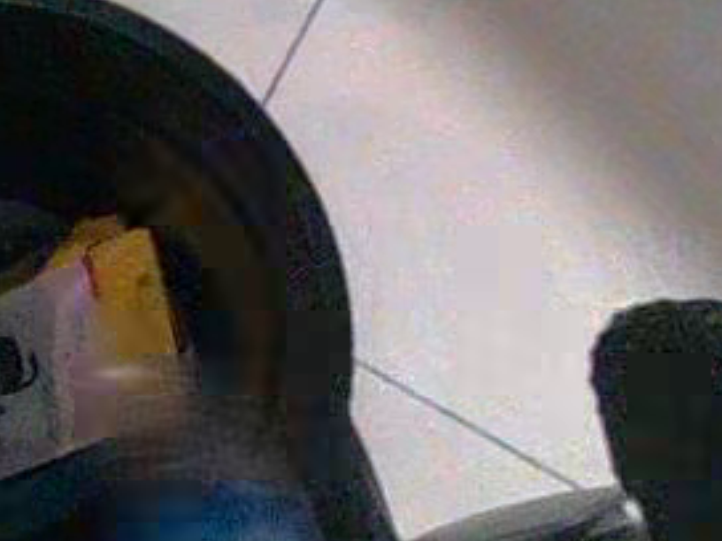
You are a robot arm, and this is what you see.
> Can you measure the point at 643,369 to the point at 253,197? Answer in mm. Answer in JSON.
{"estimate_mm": 319}
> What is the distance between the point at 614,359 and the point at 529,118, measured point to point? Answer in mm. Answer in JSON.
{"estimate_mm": 589}
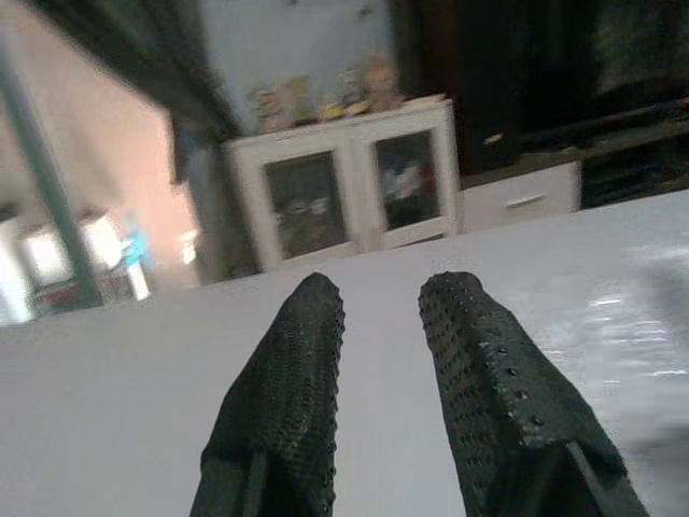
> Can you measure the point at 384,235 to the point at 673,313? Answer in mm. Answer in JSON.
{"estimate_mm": 949}
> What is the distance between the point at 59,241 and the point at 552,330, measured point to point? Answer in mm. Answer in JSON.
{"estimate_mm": 1285}
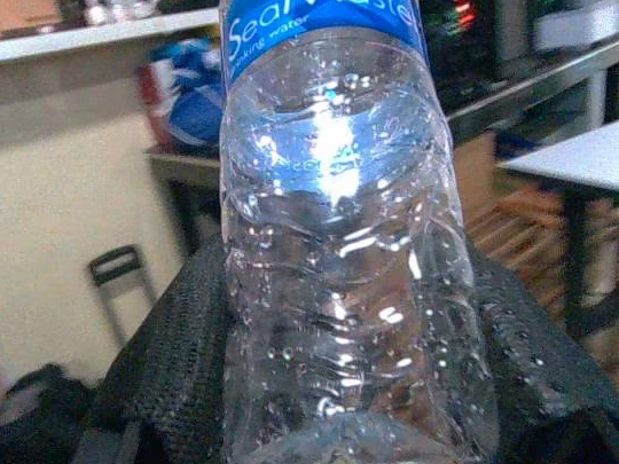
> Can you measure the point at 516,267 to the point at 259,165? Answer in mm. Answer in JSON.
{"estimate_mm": 820}
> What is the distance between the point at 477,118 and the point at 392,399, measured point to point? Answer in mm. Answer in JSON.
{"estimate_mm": 979}
